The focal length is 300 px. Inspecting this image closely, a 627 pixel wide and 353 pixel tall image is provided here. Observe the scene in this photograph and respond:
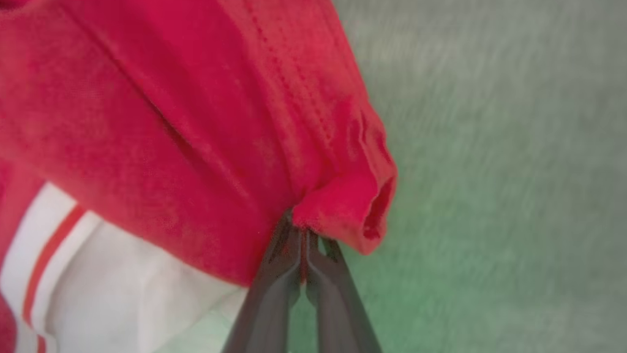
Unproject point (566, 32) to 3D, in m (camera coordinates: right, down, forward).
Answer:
(0.069, -0.039, 0.081)

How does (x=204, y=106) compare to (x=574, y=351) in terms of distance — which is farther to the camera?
(x=574, y=351)

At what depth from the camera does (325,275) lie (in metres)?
0.072

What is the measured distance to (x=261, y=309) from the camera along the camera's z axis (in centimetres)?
6.3

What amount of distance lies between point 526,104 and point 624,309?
0.079 meters

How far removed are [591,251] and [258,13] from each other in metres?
0.122

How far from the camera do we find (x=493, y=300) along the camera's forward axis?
0.335 ft

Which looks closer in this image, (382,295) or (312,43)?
(312,43)

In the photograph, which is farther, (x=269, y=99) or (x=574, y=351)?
(x=574, y=351)

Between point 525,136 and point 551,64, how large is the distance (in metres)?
0.021

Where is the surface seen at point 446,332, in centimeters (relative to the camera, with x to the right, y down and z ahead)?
(4.5, 5.2, 10.6)

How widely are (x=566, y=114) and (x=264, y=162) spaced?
8.7cm

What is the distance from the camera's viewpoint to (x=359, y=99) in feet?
0.263

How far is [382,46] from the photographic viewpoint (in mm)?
81

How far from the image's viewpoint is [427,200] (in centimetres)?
9.4

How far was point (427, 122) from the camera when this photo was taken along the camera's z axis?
8.7 centimetres

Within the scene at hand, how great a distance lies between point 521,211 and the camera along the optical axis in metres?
0.094

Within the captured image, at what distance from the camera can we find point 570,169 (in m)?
0.091

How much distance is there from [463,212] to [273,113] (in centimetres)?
6.4

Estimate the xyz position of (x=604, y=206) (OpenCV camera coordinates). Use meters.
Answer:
(0.088, 0.009, 0.093)
